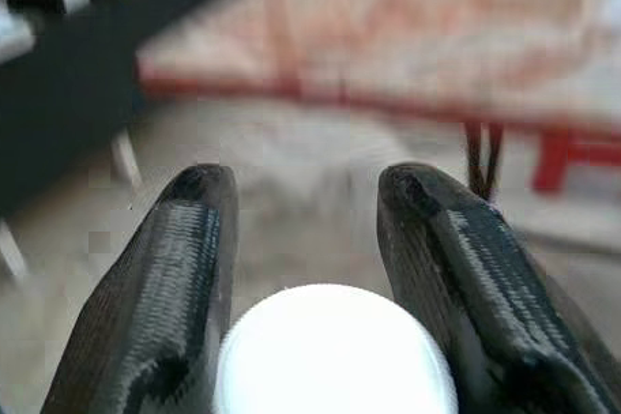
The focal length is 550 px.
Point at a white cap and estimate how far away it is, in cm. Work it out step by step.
Position in the image: (334, 381)
Edge pixels: (217, 377), (450, 377)
Size in the image = 450 − 217 = 233 px
True size ≈ 2.6 cm
Depth = focal length × true size / size in the image = 550 × 2.6 / 233 = 6.1 cm
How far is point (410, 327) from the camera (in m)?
0.065
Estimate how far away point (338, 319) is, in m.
0.067
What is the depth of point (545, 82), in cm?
40.3
